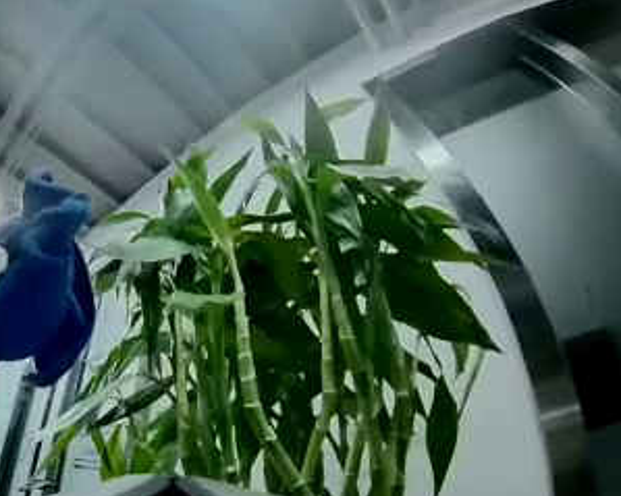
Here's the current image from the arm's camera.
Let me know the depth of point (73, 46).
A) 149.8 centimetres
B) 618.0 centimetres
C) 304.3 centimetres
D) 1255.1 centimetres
A

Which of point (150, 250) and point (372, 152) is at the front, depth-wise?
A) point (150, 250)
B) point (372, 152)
A

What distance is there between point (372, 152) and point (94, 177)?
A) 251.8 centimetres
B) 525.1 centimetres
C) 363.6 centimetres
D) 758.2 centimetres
A

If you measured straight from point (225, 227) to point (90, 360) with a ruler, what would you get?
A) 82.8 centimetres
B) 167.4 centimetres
B

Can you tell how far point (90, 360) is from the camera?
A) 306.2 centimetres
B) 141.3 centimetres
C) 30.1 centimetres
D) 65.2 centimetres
B

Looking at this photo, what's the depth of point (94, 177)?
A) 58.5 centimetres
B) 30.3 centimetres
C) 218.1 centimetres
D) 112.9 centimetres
C

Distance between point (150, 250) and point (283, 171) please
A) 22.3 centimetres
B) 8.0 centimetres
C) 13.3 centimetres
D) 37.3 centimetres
A

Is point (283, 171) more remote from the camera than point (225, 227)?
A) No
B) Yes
B

